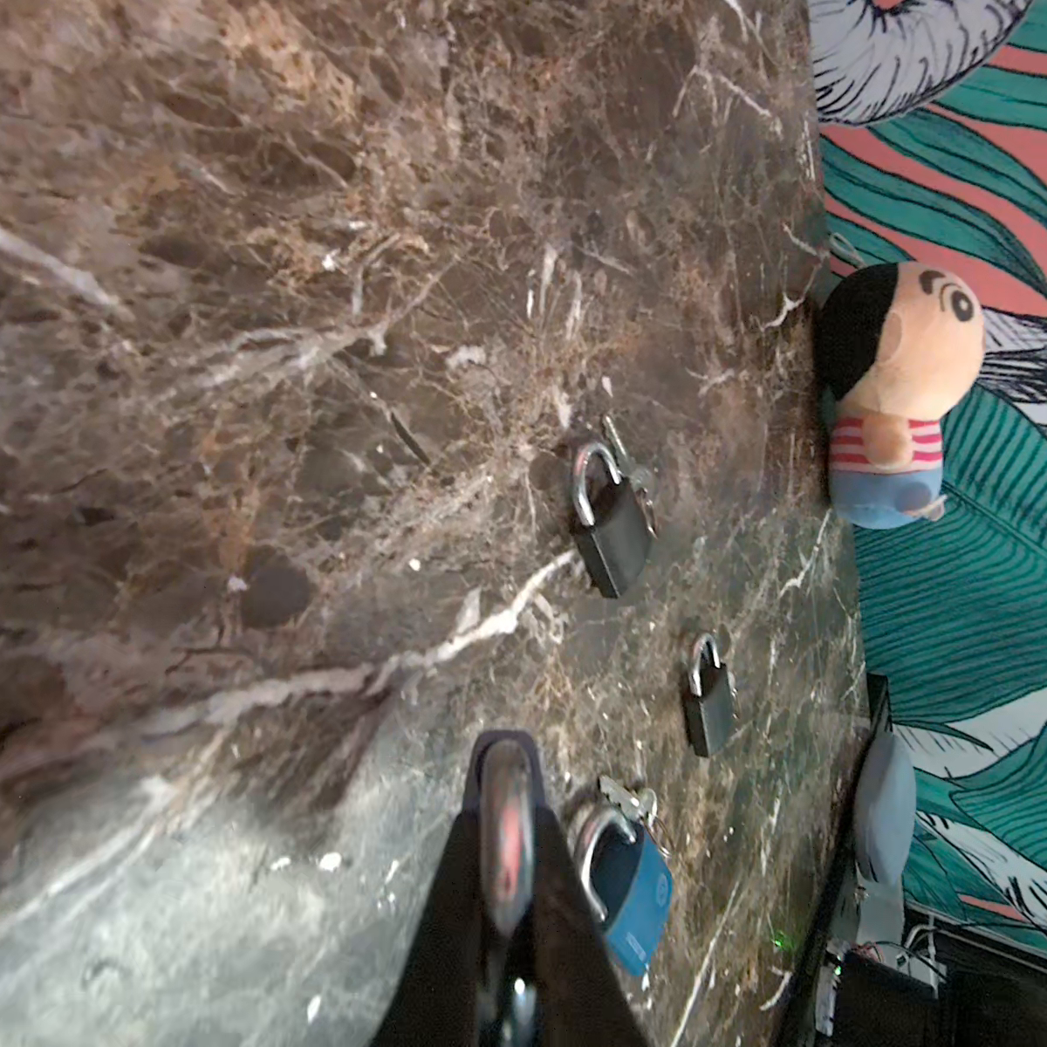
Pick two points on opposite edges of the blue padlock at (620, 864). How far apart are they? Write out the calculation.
True size ≈ 5.7 cm
Edge pixels: (596, 806), (655, 948)
Apparent size = √((655 - 596)² + (948 - 806)²) = 154 px
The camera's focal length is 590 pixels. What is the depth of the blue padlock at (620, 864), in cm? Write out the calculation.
Depth = focal length · true size / apparent size = 590 · 5.7 / 154 = 21.8 cm
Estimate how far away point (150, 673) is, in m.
0.108
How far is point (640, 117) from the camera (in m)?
0.245
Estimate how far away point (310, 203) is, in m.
0.132
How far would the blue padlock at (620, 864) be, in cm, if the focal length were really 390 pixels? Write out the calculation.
Depth = focal length · true size / apparent size = 390 · 5.7 / 154 = 14.4 cm
